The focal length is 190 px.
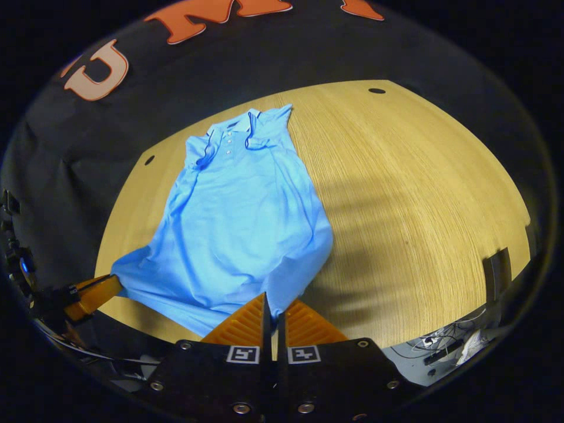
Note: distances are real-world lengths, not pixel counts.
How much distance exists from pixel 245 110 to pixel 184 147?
0.763ft

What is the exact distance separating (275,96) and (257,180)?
17.64 inches

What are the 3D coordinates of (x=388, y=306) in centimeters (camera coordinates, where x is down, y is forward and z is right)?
(11.4, 15.4, 11.6)

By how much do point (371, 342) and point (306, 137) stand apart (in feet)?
1.191

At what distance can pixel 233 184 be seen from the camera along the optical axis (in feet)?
1.030

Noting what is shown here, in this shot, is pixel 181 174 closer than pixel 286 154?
No

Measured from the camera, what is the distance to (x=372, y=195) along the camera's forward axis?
23.2 cm

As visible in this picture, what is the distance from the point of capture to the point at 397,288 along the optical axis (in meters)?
0.161

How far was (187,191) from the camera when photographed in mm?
329

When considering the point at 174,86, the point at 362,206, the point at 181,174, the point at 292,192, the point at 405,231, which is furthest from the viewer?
the point at 174,86

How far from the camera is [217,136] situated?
0.437 meters

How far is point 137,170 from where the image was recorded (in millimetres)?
541

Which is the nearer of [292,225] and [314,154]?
[292,225]

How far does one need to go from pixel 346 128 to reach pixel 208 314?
1.353 ft

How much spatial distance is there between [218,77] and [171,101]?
192 mm

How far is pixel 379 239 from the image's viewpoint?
0.652ft

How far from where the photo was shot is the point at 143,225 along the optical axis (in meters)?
0.335

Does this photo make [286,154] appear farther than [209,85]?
No

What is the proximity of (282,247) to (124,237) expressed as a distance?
0.402 m

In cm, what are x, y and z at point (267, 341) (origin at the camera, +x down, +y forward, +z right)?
(7.8, 7.8, -0.6)

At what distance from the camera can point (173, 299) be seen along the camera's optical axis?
191 millimetres

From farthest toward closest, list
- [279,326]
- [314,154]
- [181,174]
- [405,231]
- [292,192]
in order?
[181,174] > [314,154] > [292,192] > [405,231] > [279,326]

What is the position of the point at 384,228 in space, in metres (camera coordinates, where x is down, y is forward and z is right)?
(0.023, 0.203, 0.124)
